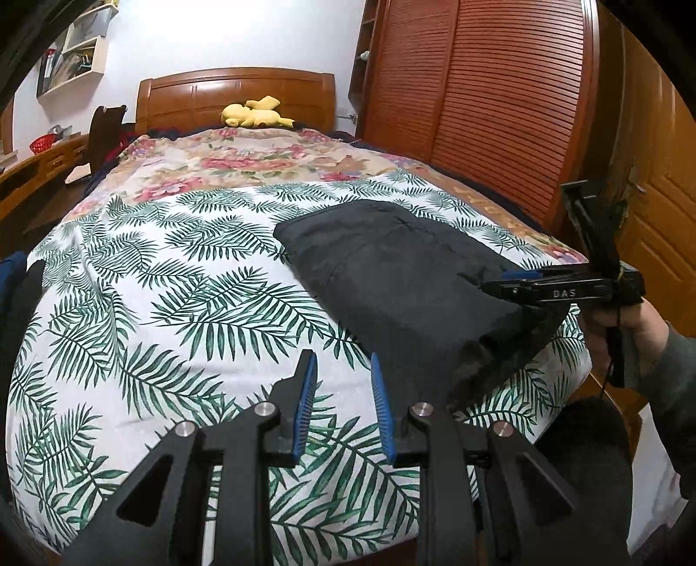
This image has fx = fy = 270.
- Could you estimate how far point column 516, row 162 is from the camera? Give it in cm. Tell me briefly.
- 73.5 cm or so.
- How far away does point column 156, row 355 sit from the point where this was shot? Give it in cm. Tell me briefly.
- 19.2 cm.
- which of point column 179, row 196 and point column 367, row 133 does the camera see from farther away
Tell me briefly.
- Point column 367, row 133 is further.
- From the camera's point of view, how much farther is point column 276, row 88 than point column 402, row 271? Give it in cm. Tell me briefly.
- Roughly 114.4 cm.
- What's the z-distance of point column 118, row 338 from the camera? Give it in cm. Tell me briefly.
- 18.4 cm from the camera.
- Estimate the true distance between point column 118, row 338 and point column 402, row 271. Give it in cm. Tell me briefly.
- approx 29.4 cm
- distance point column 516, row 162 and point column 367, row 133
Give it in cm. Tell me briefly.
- Somewhere around 109.0 cm.
